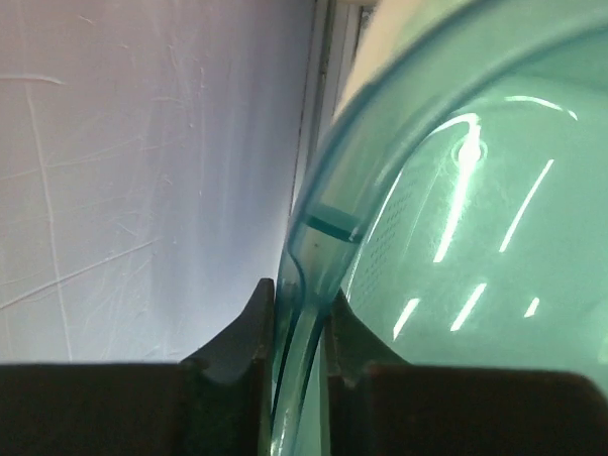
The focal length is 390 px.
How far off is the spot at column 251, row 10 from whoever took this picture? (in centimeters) The spot at column 251, row 10 sits about 24.8 cm away.
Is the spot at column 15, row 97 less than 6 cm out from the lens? No.
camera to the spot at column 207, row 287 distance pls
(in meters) Roughly 0.284 m.
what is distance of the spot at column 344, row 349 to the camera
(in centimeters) 8.1 cm, roughly.
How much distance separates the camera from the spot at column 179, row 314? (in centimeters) I'd say 26.0 cm.
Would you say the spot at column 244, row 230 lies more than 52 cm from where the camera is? No.
